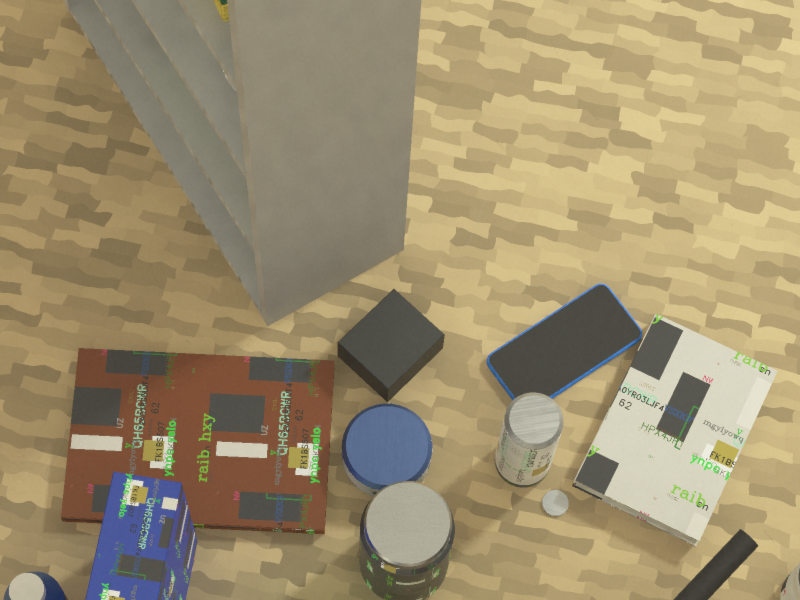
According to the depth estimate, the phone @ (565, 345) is 198 centimeters from the camera.
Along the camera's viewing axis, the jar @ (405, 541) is 177 centimeters out.
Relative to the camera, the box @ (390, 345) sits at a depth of 194 centimeters.
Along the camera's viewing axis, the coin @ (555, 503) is 193 centimeters out.
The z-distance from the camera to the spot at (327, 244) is 189 centimeters.
